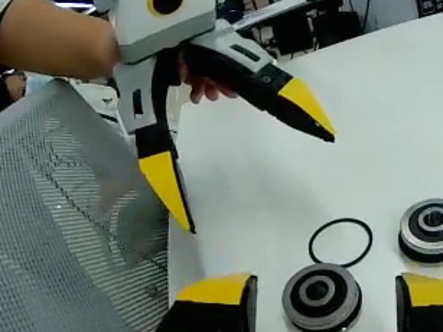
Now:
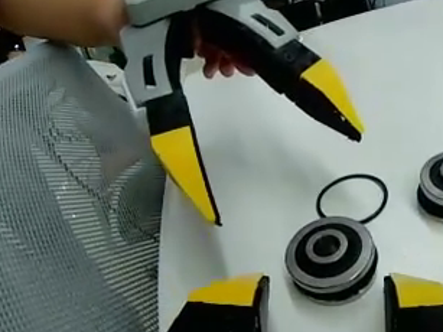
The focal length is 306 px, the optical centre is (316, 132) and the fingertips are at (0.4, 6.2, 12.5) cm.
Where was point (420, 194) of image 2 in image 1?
[401, 241]
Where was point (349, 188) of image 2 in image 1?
[337, 232]
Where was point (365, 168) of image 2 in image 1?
[351, 210]
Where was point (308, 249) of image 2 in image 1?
[301, 292]
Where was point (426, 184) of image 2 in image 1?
[405, 232]
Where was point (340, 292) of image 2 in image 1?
[330, 328]
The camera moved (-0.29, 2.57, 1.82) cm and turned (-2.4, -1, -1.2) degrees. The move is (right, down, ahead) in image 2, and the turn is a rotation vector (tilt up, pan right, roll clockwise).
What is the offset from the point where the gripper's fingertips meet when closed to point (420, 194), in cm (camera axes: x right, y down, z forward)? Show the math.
In image 1: (401, 241)
Lens distortion: too large to triangulate
Estimated depth ≈ 15.8 cm
Right of the camera ≈ 5.7 cm
Down from the camera ≈ 3.3 cm
From the fingertips = (right, down, depth) − fingertips = (5.7, 3.3, 15.8) − (0.4, 6.2, 12.5) = (5.3, -2.9, 3.3) cm
Would the fingertips close on that exact spot? no
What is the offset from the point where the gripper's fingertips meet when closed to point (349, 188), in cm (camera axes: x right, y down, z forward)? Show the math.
In image 1: (337, 232)
Lens distortion: too large to triangulate
Estimated depth ≈ 19.0 cm
Right of the camera = (x − centre x) × depth ÷ focal length = (349 − 316) × 19.0 ÷ 306 = 2.0 cm
Down from the camera = (y − centre y) × depth ÷ focal length = (188 − 132) × 19.0 ÷ 306 = 3.5 cm
From the fingertips = (right, down, depth) − fingertips = (2.0, 3.5, 19.0) − (0.4, 6.2, 12.5) = (1.6, -2.7, 6.5) cm
Would the fingertips close on that exact spot? no
